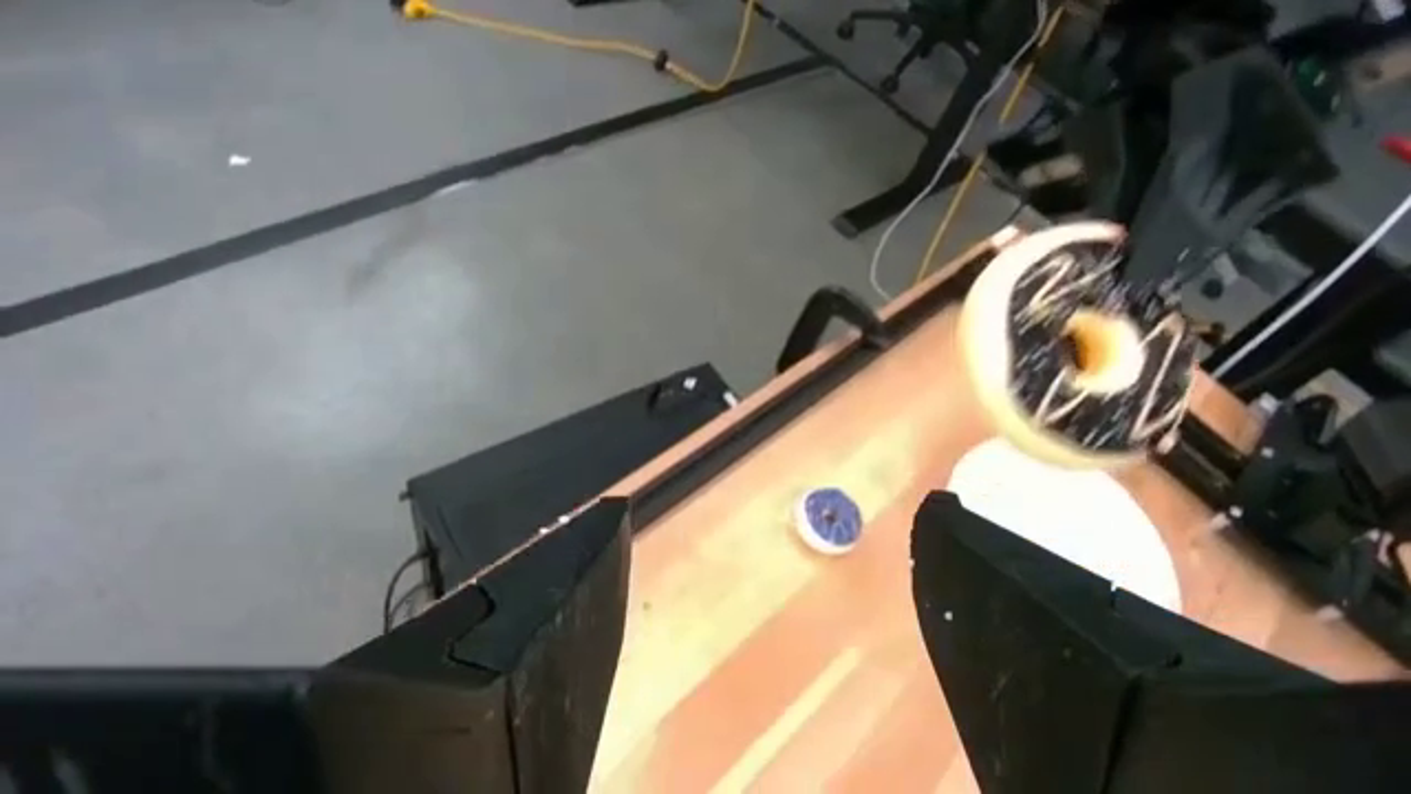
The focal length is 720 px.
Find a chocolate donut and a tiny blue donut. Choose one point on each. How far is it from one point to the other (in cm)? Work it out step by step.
Chocolate donut: at (1074, 349), depth ≈ 25.0 cm
Tiny blue donut: at (825, 514), depth ≈ 51.7 cm
Difference in the image plane ≈ 10.9 cm
Depth difference = 51.7 − 25.0 = 26.7 cm
Distance = √(difference in the image plane² + depth difference²) = √(10.9² + 26.7²) = 28.8 cm
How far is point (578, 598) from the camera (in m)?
0.074
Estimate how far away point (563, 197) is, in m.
1.946
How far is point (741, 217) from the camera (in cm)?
209.7
